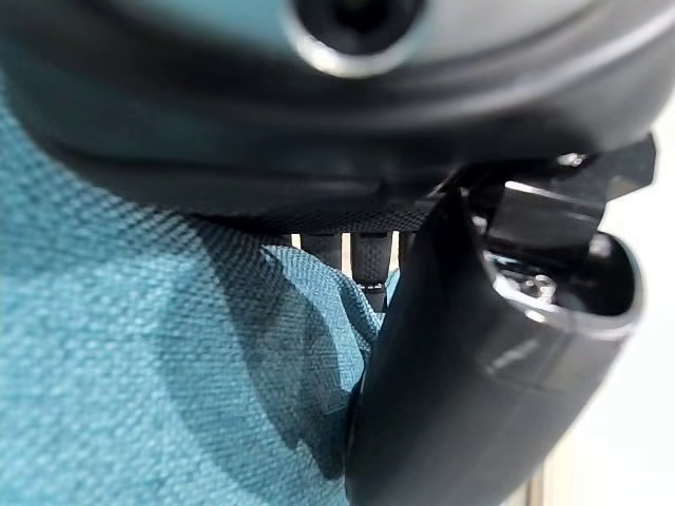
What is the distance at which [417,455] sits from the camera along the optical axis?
7.3 cm

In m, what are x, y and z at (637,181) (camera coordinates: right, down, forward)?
(0.056, -0.016, 0.063)

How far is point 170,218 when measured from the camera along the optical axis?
0.214ft

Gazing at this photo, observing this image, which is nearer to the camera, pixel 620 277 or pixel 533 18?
pixel 533 18

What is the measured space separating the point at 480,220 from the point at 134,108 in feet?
0.209

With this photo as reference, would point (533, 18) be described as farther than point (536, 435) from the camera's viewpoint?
No

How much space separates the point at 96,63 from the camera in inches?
1.76

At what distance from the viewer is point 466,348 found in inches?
2.38

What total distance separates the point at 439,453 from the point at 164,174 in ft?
0.260

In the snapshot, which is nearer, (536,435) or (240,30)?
(240,30)

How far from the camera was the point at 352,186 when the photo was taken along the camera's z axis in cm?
6.2

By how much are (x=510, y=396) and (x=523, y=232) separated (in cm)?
3.2

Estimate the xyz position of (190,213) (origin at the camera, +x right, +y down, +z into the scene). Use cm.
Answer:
(-3.4, -1.1, 6.7)

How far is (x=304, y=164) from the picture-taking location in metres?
0.057

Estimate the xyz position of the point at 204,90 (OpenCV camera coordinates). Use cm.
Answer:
(-2.2, -2.6, 4.7)

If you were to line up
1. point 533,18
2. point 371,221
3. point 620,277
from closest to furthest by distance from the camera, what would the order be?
point 533,18
point 620,277
point 371,221

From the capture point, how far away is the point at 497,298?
56 millimetres

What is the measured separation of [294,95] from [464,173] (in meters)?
0.035

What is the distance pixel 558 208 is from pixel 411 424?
0.054 m

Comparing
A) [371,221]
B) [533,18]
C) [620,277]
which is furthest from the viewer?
[371,221]

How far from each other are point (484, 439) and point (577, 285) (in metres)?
0.036

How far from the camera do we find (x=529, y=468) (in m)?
0.069

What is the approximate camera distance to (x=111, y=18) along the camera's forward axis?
41mm
